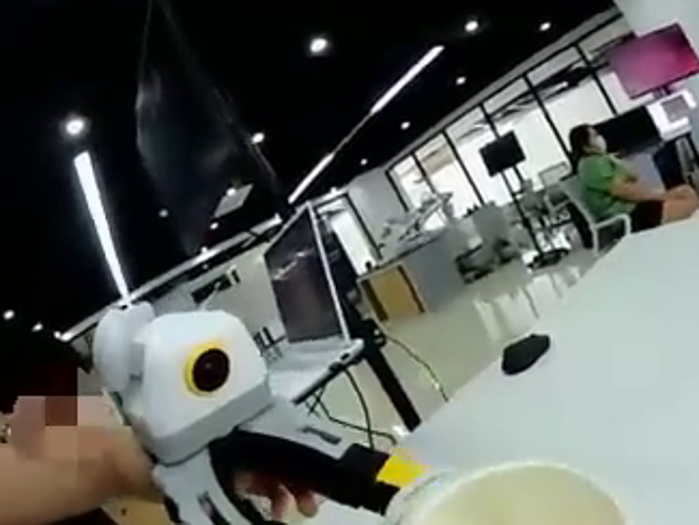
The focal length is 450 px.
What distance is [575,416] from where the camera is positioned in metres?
0.467

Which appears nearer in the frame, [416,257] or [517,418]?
[517,418]

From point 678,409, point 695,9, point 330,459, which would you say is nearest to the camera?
point 330,459

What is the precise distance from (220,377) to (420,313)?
4.944m

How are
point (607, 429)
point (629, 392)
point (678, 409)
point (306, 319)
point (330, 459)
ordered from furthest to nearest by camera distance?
1. point (306, 319)
2. point (629, 392)
3. point (607, 429)
4. point (678, 409)
5. point (330, 459)

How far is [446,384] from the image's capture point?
2846 mm

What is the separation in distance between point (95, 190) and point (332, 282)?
3.191m

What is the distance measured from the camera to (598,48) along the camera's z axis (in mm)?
4336

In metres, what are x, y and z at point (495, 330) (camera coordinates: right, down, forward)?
(1.121, 0.508, 3.315)

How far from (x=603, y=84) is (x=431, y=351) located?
12.275 feet

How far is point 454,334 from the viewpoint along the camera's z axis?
3.776 meters

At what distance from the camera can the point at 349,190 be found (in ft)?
19.149

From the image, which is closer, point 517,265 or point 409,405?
point 409,405

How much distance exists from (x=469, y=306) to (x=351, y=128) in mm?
2514

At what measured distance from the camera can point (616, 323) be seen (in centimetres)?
63.7

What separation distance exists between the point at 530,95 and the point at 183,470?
18.923ft

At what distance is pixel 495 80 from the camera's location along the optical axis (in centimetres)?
531.7

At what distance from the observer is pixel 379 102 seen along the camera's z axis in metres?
4.829

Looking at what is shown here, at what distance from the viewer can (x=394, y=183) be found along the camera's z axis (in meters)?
5.644

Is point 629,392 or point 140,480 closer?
point 140,480

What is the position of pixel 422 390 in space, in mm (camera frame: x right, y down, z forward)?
(494, 866, 2953)

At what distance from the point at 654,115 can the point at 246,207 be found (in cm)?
431.4

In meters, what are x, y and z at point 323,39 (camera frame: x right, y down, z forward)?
(-0.251, -1.956, 3.613)
